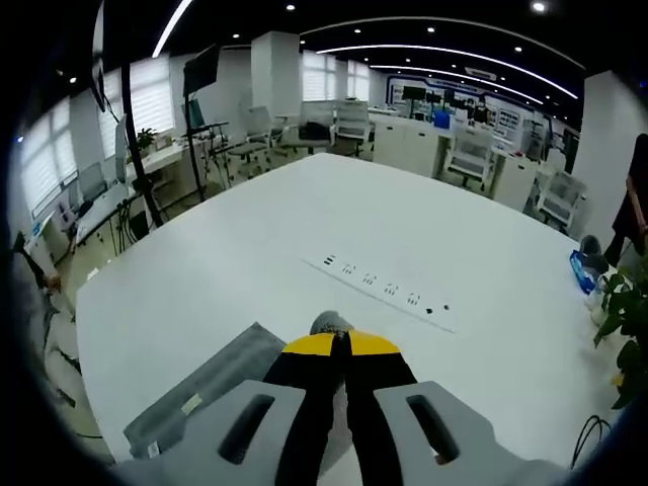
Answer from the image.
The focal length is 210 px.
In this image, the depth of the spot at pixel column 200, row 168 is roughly 1.98 m.
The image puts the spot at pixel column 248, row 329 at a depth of 0.28 m.
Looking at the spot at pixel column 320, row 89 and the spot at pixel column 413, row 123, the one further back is the spot at pixel column 320, row 89.
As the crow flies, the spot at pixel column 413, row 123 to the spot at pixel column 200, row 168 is 2.80 m.
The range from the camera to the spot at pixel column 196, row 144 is 1.62 m.
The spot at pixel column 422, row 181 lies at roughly 0.73 m from the camera.
